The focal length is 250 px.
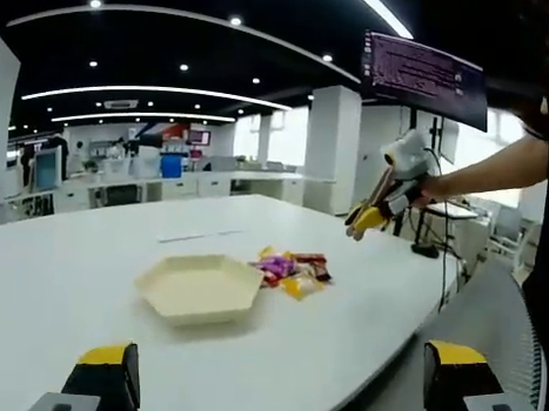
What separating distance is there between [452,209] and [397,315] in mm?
695

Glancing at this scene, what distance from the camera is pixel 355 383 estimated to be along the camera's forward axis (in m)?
0.213

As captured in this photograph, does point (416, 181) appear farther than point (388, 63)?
No

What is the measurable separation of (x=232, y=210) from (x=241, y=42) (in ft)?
10.772

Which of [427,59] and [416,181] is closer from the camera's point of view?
[416,181]

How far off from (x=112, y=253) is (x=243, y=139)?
5367 millimetres

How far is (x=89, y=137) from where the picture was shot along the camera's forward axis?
498.8cm

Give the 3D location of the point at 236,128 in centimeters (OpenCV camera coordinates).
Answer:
(-88.0, -182.6, 564.1)

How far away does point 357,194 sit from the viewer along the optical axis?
4.938m

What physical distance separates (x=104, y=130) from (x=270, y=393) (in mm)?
7053

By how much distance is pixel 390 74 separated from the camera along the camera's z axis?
2.714 feet

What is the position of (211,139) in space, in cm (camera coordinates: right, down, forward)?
(-152.7, -163.4, 577.4)

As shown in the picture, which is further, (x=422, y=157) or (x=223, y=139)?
(x=223, y=139)

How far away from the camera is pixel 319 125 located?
14.805ft

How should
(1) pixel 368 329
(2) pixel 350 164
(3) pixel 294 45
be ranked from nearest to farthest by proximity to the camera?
1. (1) pixel 368 329
2. (3) pixel 294 45
3. (2) pixel 350 164

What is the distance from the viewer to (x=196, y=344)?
0.861 feet

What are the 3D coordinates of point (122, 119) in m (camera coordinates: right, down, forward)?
(-3.967, -2.412, 5.428)

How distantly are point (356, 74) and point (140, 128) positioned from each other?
5201 mm

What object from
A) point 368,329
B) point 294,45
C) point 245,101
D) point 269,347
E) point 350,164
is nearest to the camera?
point 269,347

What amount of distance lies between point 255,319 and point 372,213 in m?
0.237

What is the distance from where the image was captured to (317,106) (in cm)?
452.0

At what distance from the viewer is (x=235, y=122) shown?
564.4 cm

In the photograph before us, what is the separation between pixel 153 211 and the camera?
94.5 centimetres
